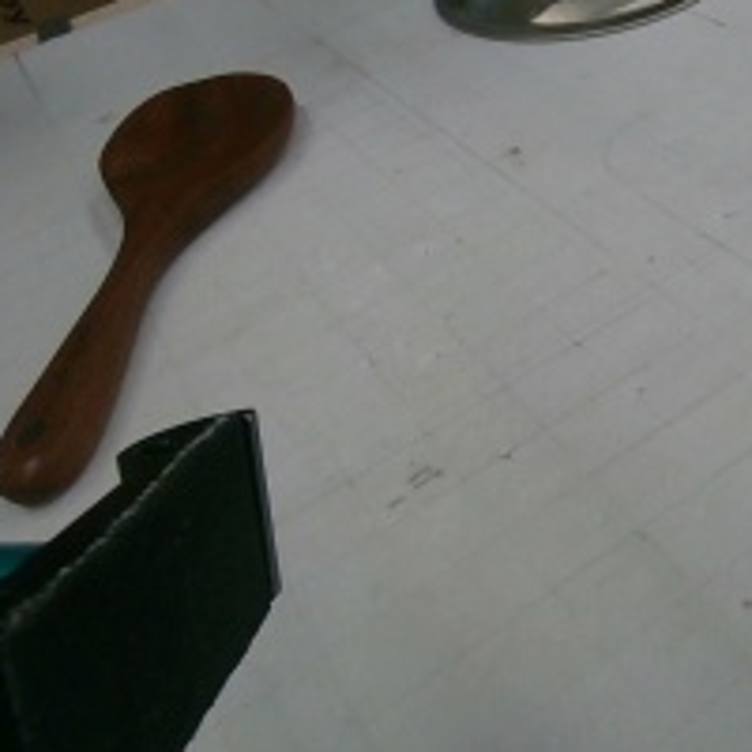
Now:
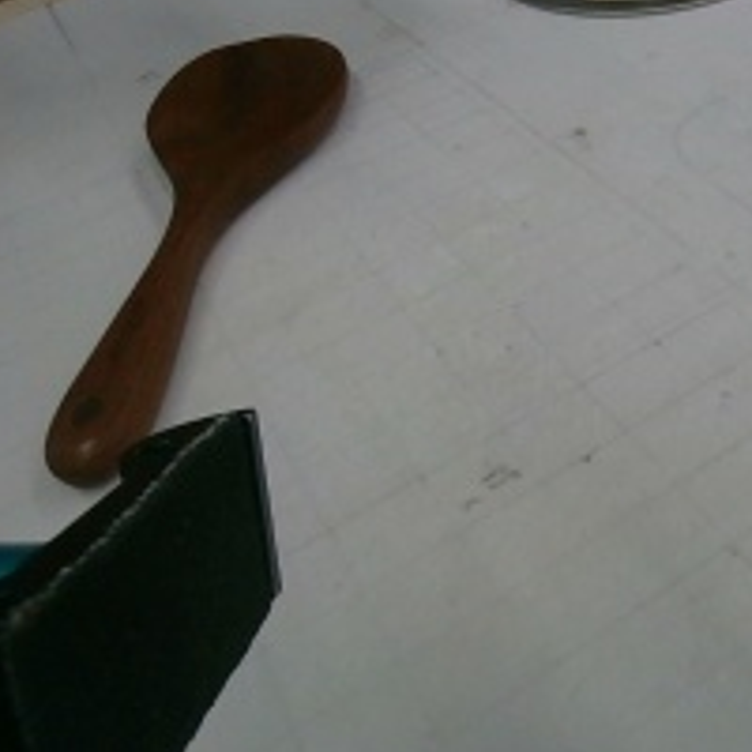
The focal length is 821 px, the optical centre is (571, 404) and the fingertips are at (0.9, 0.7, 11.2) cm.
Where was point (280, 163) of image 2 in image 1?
[226, 193]
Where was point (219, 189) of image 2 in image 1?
[167, 219]
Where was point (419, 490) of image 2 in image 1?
[347, 493]
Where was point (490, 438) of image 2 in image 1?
[417, 441]
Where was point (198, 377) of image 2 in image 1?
[143, 396]
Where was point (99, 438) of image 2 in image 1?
[42, 456]
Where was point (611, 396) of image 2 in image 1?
[532, 396]
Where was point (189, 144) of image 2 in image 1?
[141, 179]
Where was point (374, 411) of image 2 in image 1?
[308, 421]
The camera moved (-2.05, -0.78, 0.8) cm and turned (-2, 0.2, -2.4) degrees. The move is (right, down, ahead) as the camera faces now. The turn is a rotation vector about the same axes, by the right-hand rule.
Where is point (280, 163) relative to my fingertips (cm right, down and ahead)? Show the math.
Match in image 1: (226, 193)
Lens distortion: small
With the camera's turn undone = (226, 193) rotated by (2, -0.2, 2.4) degrees = (229, 147)
Shift in x = 229 - 280 = -51 px
Pixels from centre = 229 - 571 = -342 px
Depth = (focal length · move right - pixels from centre · move ahead) / shift = (821 · (-2.05) - (-342) · 0.8) / (-51) = (-1683.05 - (-273.6)) / (-51) = -1409.45 / (-51) = 27.6 cm
Right of the camera = (x - centre x) · depth / focal length = (280 - 571) · 27.6 / 821 = -9.8 cm
Down from the camera = (y - centre y) · depth / focal length = (163 - 404) · 27.6 / 821 = -8.1 cm
From the fingertips = (right, down, depth) - fingertips = (-9.8, -8.1, 27.6) - (0.9, 0.7, 11.2) = (-10.7, -8.8, 16.4) cm
Between the fingers? no
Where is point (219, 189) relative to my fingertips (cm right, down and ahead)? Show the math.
Match in image 1: (167, 219)
Lens distortion: small
With the camera's turn undone = (167, 219) rotated by (2, -0.2, 2.4) degrees = (169, 171)
Shift in x = 169 - 219 = -50 px
Pixels from centre = 169 - 571 = -402 px
Depth = (focal length · move right - pixels from centre · move ahead) / shift = (821 · (-2.05) - (-402) · 0.8) / (-50) = (-1683.05 - (-321.6)) / (-50) = -1361.45 / (-50) = 27.2 cm
Right of the camera = (x - centre x) · depth / focal length = (219 - 571) · 27.2 / 821 = -11.7 cm
Down from the camera = (y - centre y) · depth / focal length = (189 - 404) · 27.2 / 821 = -7.1 cm
From the fingertips = (right, down, depth) - fingertips = (-11.7, -7.1, 27.2) - (0.9, 0.7, 11.2) = (-12.6, -7.8, 16.0) cm
Between the fingers? no
